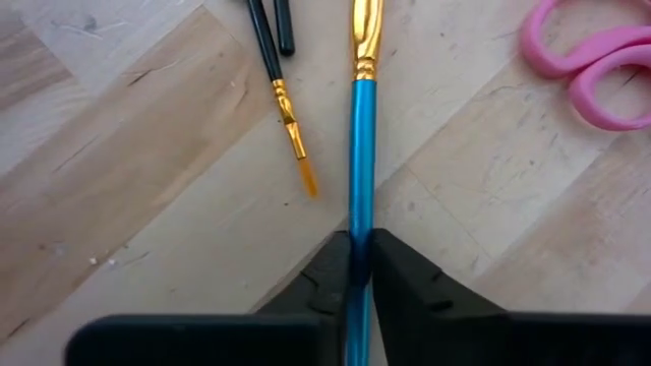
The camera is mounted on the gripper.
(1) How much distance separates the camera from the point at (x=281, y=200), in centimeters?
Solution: Approximately 10.4 cm.
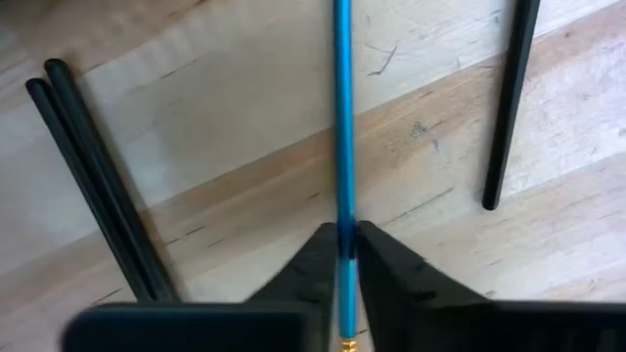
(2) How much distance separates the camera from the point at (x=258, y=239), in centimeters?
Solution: Approximately 11.0 cm.
